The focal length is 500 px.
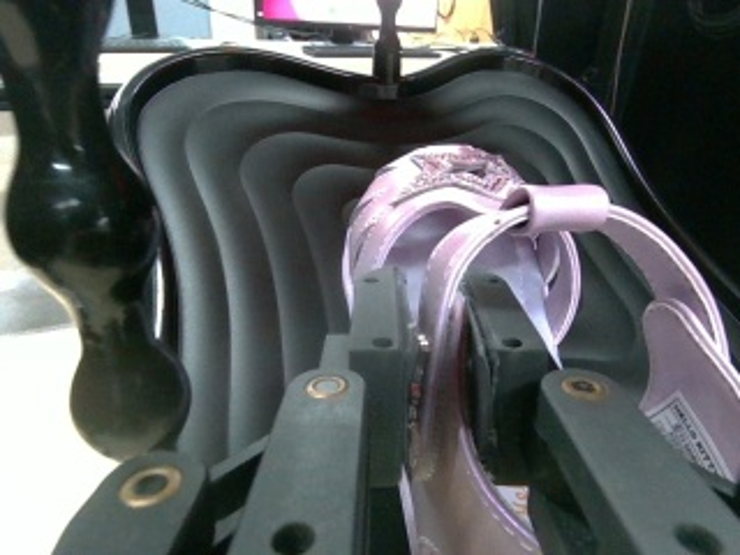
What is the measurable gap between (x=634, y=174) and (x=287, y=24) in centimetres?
152.8

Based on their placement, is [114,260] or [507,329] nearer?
[114,260]

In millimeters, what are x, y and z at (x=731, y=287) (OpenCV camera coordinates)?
(177, 5, 241)

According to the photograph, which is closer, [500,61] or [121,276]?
[121,276]

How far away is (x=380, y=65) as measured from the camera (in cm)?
27.7

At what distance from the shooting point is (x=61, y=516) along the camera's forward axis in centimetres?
27.7

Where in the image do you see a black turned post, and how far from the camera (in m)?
(86, 232), 0.059 m

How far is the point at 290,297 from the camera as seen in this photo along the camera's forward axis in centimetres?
20.2

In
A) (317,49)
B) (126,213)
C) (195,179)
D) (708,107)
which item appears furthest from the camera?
(317,49)

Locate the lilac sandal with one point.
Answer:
(433, 190)

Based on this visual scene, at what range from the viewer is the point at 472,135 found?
0.288 meters

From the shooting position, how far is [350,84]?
0.279 m

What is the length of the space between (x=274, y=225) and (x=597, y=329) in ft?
0.504

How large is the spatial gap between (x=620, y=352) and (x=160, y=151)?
9.01 inches

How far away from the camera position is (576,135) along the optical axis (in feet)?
0.998

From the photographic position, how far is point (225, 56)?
0.266 m

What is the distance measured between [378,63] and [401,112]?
0.029 meters

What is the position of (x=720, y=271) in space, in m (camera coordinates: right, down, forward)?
(0.175, -0.003, 0.245)

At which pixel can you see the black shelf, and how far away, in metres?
[239,195], 0.229 metres

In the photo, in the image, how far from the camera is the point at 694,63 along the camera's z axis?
1019 mm
